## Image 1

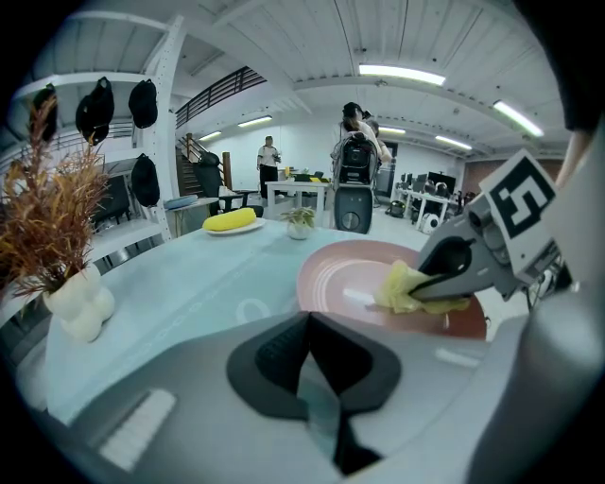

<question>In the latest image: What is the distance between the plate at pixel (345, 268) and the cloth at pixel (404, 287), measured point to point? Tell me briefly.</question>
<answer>Just about 3.9 inches.</answer>
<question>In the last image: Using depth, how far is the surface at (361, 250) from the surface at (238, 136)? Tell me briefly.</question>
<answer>~221.3 inches</answer>
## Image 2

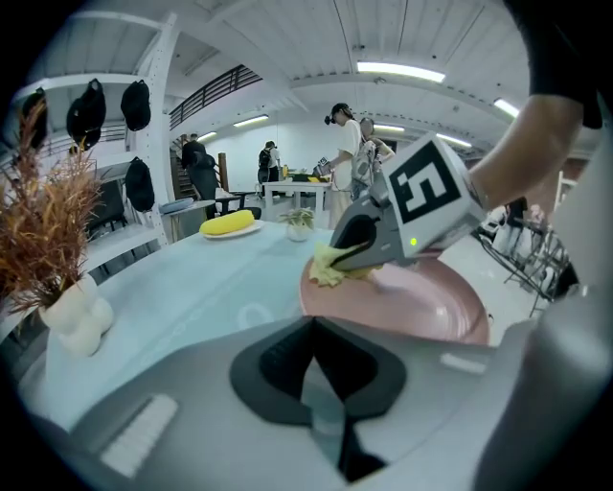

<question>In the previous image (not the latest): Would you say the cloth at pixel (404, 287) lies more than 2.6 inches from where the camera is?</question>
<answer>yes</answer>
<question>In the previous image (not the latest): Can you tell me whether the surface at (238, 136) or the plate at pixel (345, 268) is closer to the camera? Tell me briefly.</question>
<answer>The nearer one is the plate at pixel (345, 268).</answer>
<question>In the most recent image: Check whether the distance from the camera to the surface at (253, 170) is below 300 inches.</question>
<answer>yes</answer>
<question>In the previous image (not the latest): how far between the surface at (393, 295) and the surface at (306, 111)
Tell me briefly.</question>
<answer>Just about 179.6 inches.</answer>
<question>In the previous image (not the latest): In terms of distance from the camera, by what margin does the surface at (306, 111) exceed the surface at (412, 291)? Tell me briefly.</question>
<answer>Roughly 113.1 inches.</answer>
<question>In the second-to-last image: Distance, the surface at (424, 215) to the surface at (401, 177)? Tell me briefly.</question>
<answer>Roughly 87.3 inches in a straight line.</answer>
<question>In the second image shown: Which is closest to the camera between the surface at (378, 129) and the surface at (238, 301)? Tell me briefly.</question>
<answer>The surface at (238, 301) sits closer.</answer>
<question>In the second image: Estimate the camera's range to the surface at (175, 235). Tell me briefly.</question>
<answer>It's 33.0 inches away.</answer>
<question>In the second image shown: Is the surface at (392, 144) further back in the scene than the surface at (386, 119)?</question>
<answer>yes</answer>
